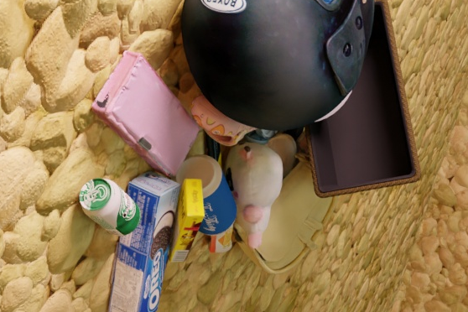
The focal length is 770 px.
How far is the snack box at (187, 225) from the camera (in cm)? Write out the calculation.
Endpoints: (195, 178), (182, 261)
Actual span ≈ 12.3 cm
Span in the image = sqrt((195 - 182)^2 + (261 - 178)^2) = 84 px
Depth = focal length * actual span / span in the image = 770 * 12.3 / 84 = 112.8 cm
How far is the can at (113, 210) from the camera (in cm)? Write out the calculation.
Endpoints: (83, 185), (134, 229)
Actual span ≈ 8.9 cm
Span in the image = sqrt((134 - 83)^2 + (229 - 185)^2) = 67 px
Depth = focal length * actual span / span in the image = 770 * 8.9 / 67 = 102.3 cm
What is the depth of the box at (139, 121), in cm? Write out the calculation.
Endpoints: (109, 76), (189, 151)
Actual span ≈ 14.7 cm
Span in the image = sqrt((189 - 109)^2 + (151 - 76)^2) = 110 px
Depth = focal length * actual span / span in the image = 770 * 14.7 / 110 = 102.9 cm
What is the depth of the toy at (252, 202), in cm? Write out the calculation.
Endpoints: (241, 144), (258, 247)
Actual span ≈ 17.8 cm
Span in the image = sqrt((258 - 241)^2 + (247 - 144)^2) = 104 px
Depth = focal length * actual span / span in the image = 770 * 17.8 / 104 = 131.8 cm
